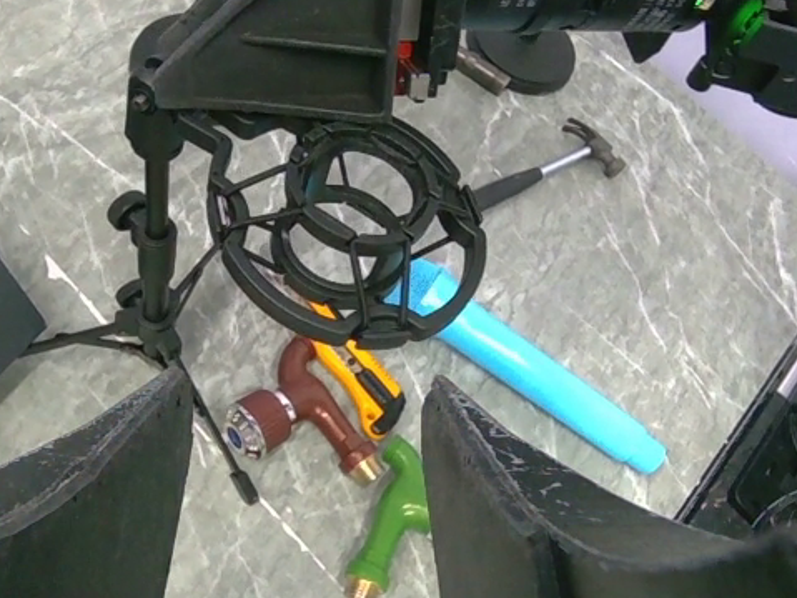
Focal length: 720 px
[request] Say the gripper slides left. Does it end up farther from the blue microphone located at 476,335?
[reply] Yes.
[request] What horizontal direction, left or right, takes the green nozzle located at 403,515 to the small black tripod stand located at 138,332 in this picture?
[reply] Left.
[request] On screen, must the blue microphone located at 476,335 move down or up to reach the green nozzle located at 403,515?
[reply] Down.
